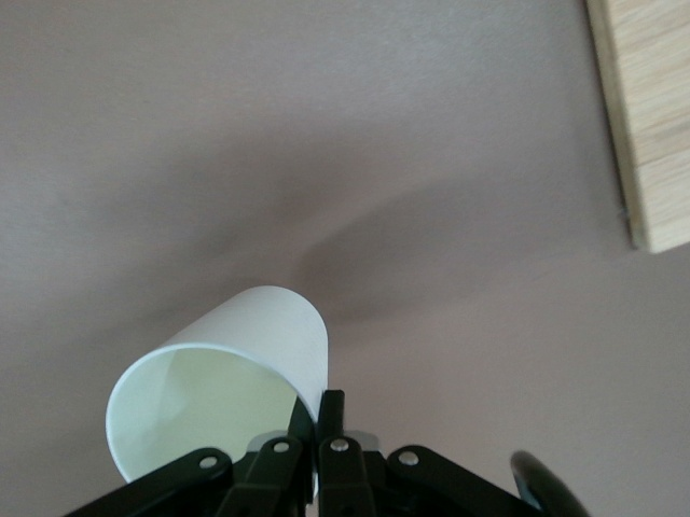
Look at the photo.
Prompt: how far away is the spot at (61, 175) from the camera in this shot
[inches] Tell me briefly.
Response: About 9.0 in from the camera.

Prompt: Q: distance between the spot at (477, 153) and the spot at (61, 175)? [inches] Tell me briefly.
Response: It comes to 9.1 in.

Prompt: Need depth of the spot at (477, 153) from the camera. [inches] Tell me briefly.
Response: 9.1 in.

